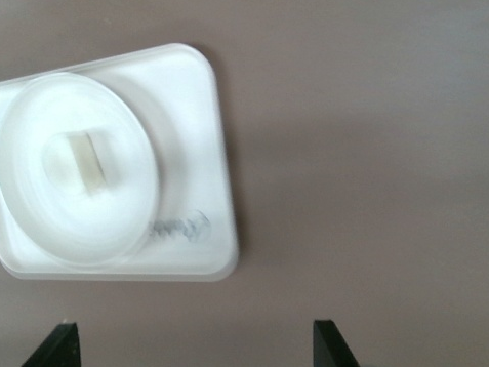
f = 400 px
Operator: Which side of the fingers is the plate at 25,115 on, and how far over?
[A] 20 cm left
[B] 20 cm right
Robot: A
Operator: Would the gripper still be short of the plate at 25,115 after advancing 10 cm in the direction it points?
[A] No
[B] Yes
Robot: B
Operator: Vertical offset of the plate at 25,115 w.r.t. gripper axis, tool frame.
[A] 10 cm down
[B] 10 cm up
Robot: B
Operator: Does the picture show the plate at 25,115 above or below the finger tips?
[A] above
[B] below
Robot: A
